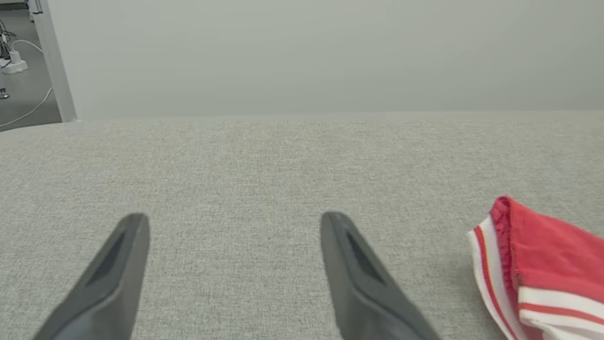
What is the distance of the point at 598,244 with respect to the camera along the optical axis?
234 millimetres

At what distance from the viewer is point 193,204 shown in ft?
1.014

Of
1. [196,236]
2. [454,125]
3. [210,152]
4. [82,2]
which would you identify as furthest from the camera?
[82,2]

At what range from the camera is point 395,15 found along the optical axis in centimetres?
67.2

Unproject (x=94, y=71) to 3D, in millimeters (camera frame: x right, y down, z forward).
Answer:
(-341, -167, 673)

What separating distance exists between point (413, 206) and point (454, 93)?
480 mm

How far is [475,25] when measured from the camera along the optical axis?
2.267 ft

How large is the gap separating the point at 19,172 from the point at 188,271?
8.55 inches

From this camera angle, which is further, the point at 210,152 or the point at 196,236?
the point at 210,152

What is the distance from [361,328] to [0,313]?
0.770 ft

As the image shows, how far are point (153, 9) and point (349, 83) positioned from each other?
0.325m

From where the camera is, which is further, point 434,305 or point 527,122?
point 527,122

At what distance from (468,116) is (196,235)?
0.321 metres

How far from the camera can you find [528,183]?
350 mm

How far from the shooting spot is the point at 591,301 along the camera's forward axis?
21.6cm

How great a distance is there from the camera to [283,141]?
0.403 m

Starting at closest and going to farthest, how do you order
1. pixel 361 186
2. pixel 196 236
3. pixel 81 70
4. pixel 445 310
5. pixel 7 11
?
pixel 445 310 → pixel 196 236 → pixel 361 186 → pixel 81 70 → pixel 7 11

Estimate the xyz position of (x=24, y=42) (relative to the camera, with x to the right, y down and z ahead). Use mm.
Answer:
(-1367, -645, 1954)

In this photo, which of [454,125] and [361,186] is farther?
[454,125]

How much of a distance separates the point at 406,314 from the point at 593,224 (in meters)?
0.287

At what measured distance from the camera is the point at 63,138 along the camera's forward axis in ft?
1.350

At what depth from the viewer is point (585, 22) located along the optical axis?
0.704 m

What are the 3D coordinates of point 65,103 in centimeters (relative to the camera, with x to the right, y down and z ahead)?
(-40.7, -12.0, 69.6)
